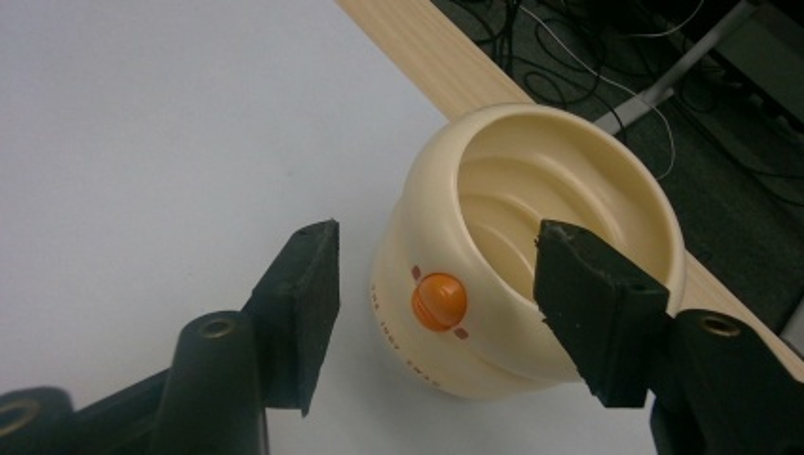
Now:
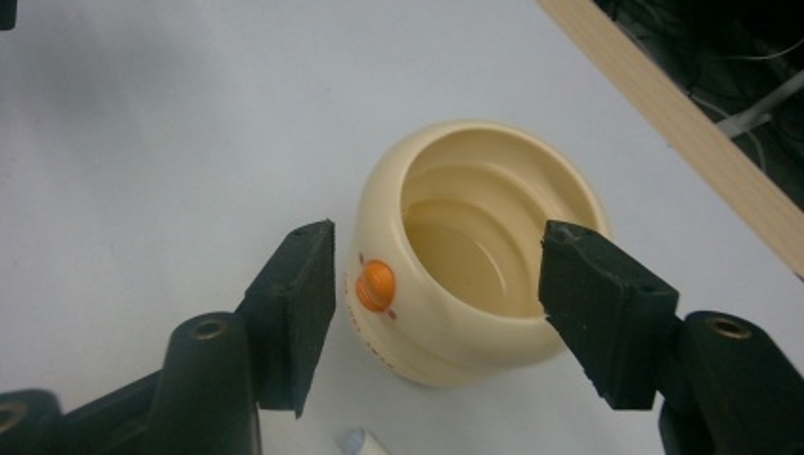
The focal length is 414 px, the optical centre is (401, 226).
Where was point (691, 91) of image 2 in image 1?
[598, 72]
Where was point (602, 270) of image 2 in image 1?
on the gripper
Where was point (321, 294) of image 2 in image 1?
on the gripper
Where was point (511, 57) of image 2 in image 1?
[297, 89]
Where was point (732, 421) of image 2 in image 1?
on the gripper
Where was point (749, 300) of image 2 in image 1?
hidden
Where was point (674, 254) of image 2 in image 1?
hidden
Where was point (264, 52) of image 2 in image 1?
out of view
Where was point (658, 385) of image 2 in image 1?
on the gripper
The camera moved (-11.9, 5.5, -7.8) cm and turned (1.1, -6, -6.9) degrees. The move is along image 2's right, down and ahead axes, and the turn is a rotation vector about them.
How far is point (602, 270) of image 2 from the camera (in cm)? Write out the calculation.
In image 1: it moves with the camera, so can't triangulate
Estimated depth ≈ 7.6 cm
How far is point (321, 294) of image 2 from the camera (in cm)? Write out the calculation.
In image 1: it moves with the camera, so can't triangulate
Estimated depth ≈ 8.3 cm
